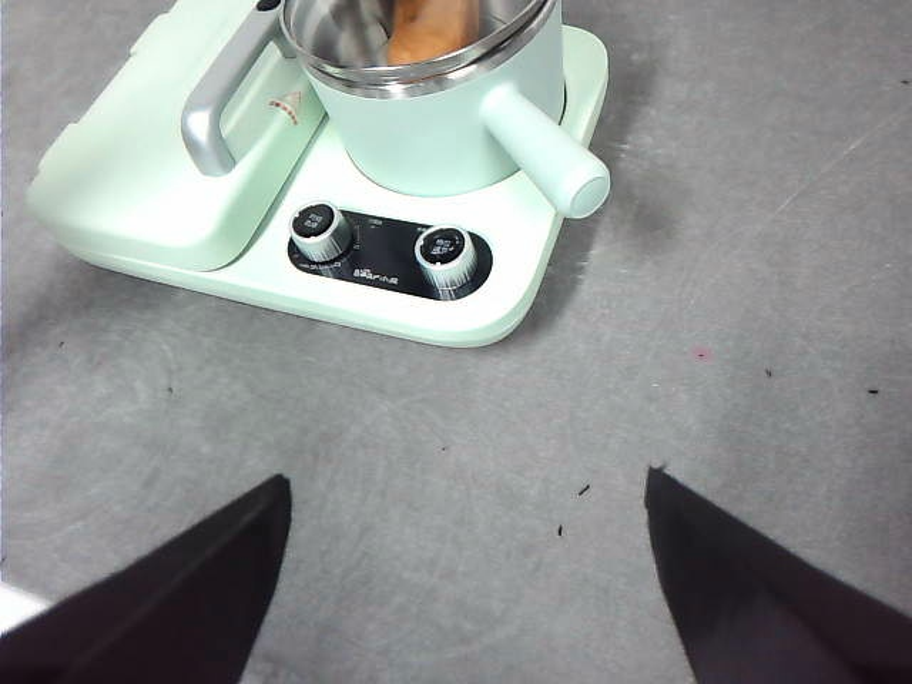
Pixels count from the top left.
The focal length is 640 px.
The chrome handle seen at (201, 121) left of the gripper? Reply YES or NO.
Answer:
YES
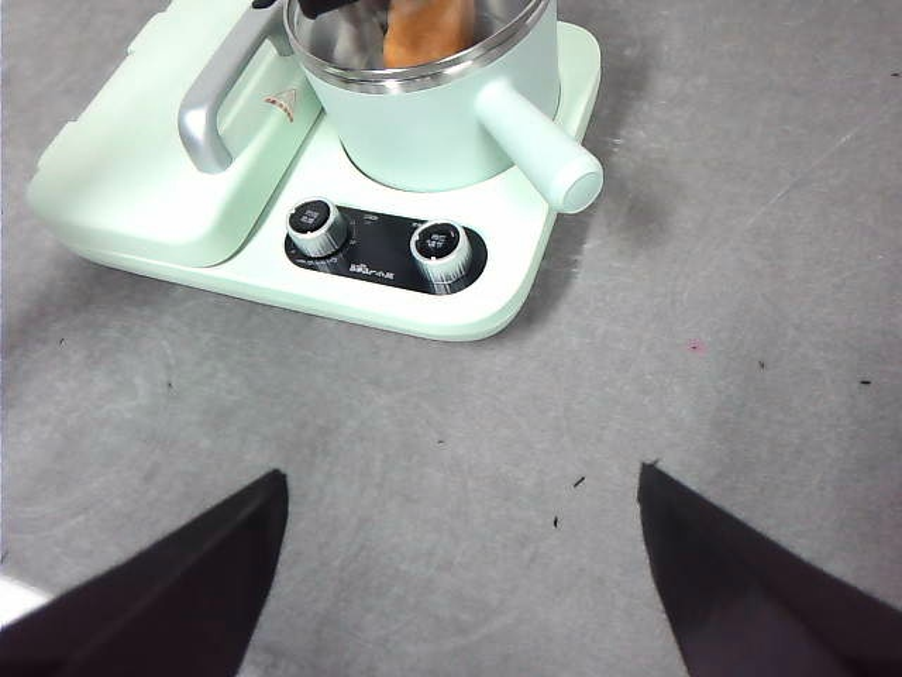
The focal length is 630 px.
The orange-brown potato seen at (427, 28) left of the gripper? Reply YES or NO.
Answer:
YES
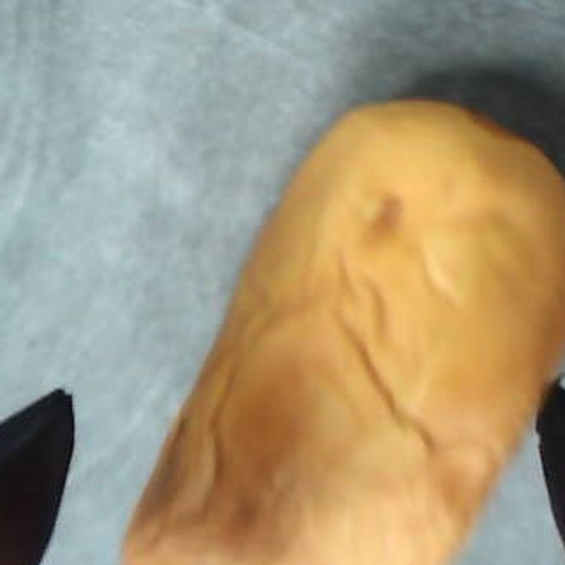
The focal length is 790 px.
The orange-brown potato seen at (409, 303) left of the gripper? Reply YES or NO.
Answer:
NO
